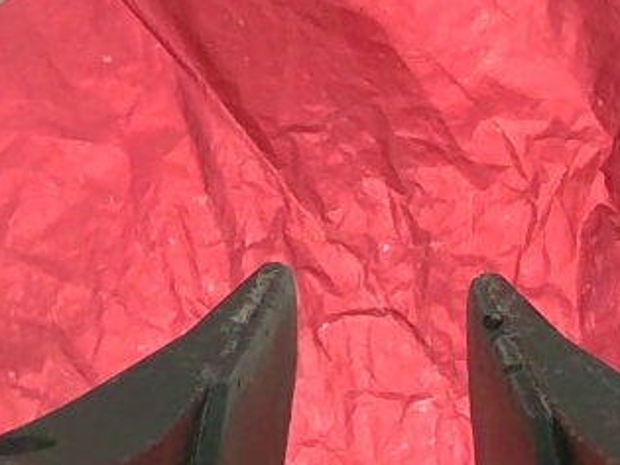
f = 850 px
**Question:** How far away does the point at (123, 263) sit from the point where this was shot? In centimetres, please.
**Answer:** Roughly 37.3cm from the viewpoint.

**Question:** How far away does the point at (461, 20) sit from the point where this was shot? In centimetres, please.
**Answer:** Roughly 43.8cm from the viewpoint.

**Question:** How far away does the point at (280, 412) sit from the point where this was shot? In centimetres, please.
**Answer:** Roughly 12.9cm from the viewpoint.

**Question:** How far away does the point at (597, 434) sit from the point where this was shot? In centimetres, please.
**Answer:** Roughly 7.3cm from the viewpoint.

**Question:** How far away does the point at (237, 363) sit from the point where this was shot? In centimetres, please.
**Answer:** Roughly 10.0cm from the viewpoint.

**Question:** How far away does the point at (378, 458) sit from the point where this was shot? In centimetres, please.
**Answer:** Roughly 39.1cm from the viewpoint.

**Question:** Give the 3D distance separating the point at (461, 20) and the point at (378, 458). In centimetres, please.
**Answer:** My estimate is 22.4cm.

